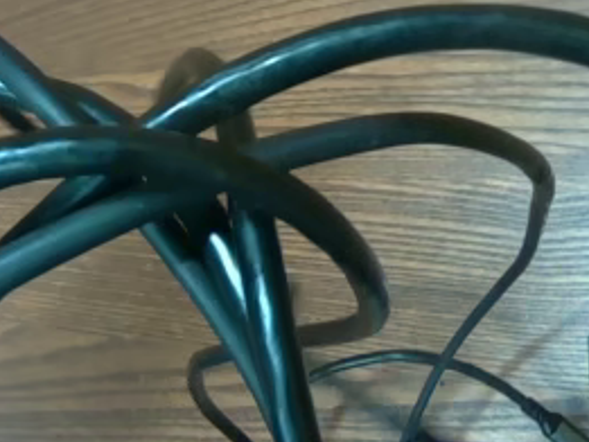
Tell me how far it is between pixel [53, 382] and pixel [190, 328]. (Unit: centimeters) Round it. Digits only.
11
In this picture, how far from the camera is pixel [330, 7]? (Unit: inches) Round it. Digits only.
16
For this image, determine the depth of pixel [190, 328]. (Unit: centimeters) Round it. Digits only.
41
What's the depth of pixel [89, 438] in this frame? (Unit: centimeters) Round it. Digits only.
43
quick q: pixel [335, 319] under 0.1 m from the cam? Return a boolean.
False
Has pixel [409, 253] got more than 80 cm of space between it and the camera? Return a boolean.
False
